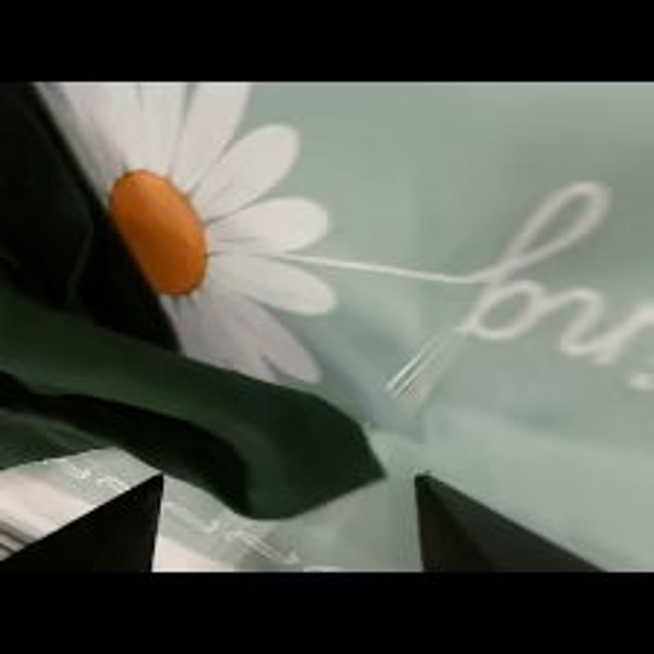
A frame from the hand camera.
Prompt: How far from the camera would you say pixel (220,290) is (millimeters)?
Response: 215 millimeters

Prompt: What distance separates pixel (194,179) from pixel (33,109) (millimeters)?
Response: 61 millimeters

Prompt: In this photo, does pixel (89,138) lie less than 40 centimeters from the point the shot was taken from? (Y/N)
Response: Y

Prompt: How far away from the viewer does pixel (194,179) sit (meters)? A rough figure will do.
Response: 0.20 meters

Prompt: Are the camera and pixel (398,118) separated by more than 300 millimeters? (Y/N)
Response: N

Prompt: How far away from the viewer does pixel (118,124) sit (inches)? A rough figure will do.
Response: 8 inches

